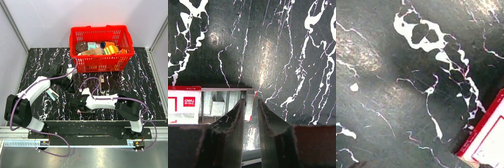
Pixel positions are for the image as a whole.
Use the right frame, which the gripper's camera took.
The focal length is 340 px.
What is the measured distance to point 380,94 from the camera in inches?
9.82

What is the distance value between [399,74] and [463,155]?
8.1 cm

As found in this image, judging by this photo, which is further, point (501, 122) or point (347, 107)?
point (501, 122)

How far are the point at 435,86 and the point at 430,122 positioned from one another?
0.094ft

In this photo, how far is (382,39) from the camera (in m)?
0.25

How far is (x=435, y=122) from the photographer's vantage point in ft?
0.88

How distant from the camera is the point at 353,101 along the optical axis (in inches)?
9.54

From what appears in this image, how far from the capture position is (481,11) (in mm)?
277

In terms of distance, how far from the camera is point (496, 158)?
277 millimetres

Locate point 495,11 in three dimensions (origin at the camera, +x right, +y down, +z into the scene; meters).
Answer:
(0.061, -0.058, 0.282)

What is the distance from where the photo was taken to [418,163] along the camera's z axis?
0.26m

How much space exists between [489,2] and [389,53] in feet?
0.30

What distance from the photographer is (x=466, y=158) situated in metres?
0.27

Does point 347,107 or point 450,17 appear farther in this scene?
point 450,17

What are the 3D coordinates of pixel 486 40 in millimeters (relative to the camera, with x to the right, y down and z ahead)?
(53, -34, 280)

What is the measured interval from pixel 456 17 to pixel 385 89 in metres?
0.08
